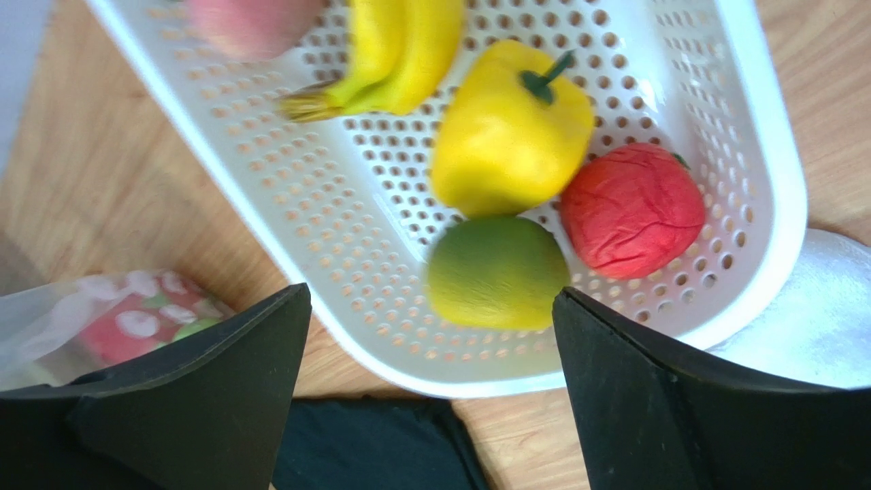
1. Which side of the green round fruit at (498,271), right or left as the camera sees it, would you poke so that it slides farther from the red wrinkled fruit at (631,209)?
right
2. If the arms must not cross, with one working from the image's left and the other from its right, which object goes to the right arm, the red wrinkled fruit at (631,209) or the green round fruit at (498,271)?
the red wrinkled fruit
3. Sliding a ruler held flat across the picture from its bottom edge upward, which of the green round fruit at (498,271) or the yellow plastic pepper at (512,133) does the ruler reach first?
the green round fruit
